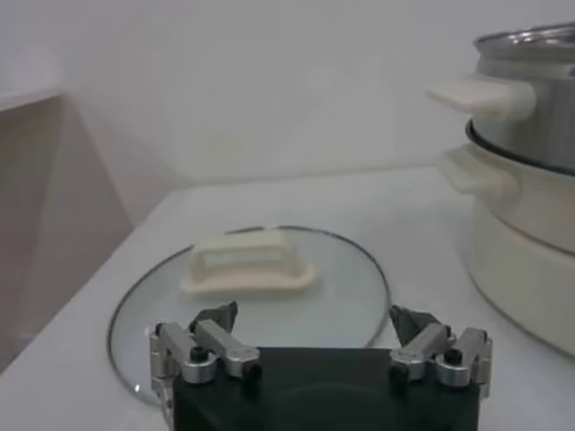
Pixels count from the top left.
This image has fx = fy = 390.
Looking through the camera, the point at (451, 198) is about 21.0 inches away.
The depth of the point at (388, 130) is 25.1 inches.
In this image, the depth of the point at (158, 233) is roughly 22.5 inches.
